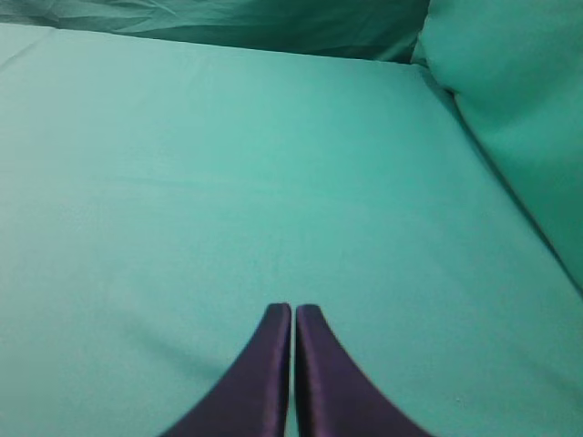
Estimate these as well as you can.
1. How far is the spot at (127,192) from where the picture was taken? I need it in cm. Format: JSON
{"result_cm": 36.8}
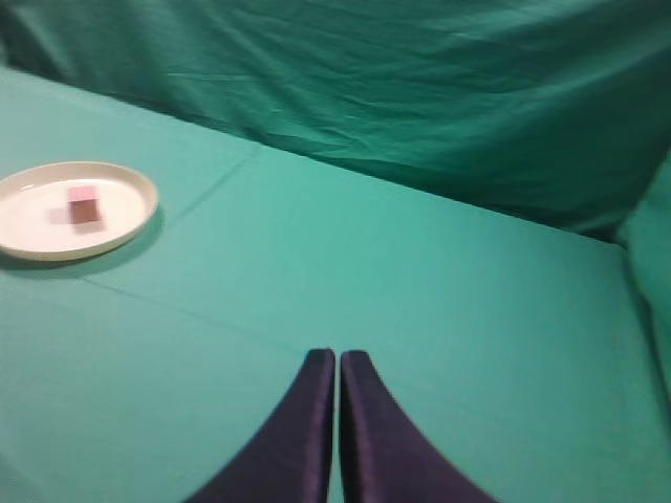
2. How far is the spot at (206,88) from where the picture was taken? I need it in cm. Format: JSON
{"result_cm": 82.3}
